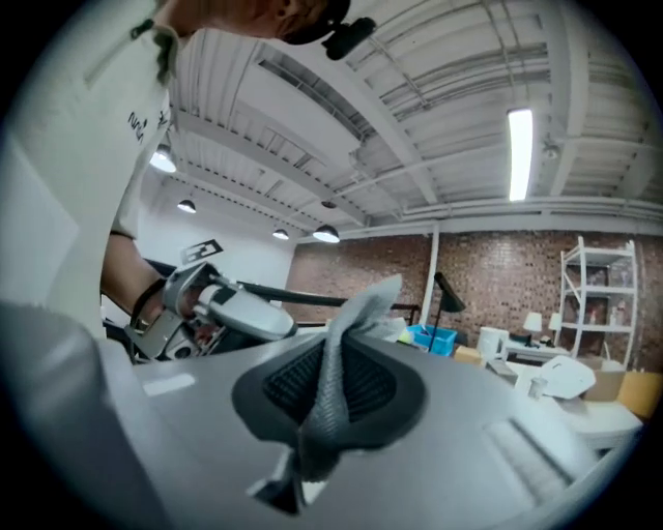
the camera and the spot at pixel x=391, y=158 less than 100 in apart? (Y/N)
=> Y.
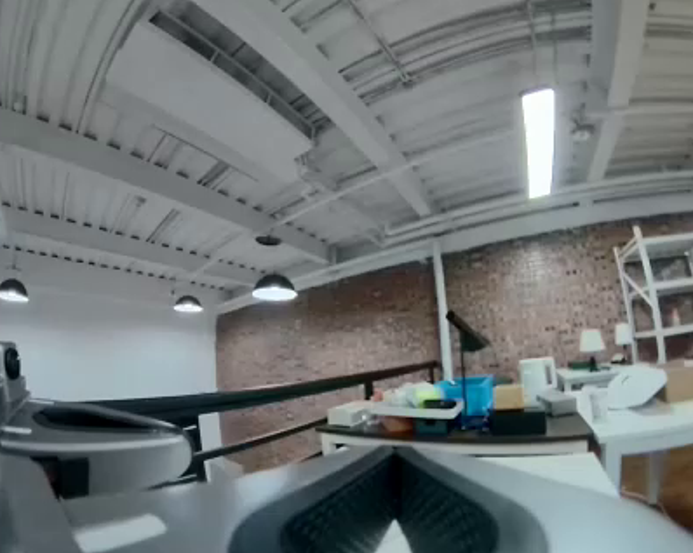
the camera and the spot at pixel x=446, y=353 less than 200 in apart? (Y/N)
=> Y.
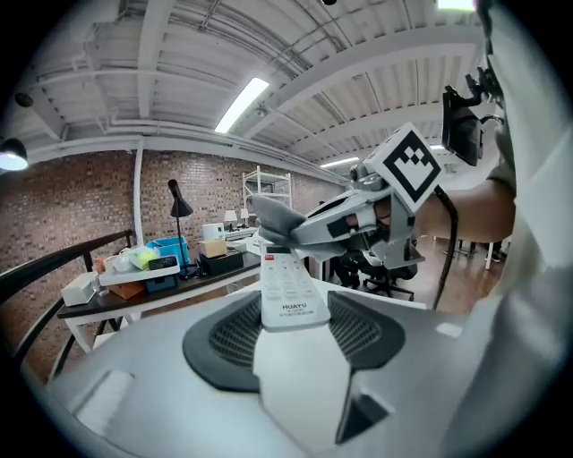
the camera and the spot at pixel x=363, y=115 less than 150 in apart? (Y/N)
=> Y.
